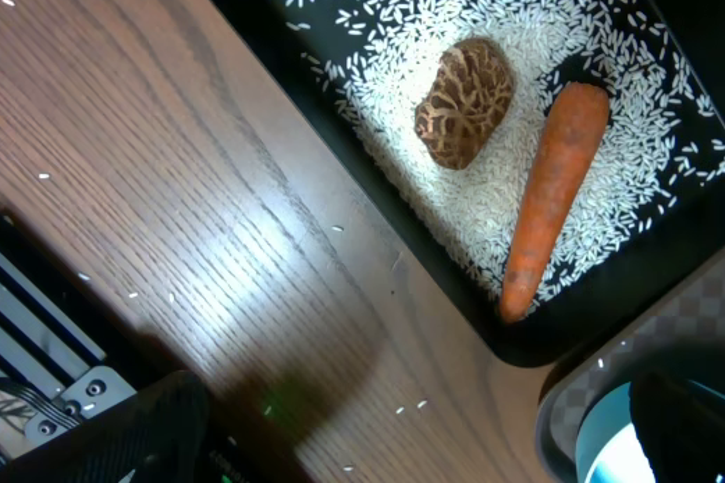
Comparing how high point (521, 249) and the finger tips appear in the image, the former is higher.
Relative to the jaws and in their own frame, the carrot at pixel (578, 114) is 0.08 m right, 0.03 m up and 0.15 m forward.
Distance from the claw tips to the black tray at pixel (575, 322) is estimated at 0.18 m.
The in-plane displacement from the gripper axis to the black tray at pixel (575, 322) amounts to 0.09 m right and 0.08 m down.
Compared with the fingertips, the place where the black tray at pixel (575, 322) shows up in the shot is higher.
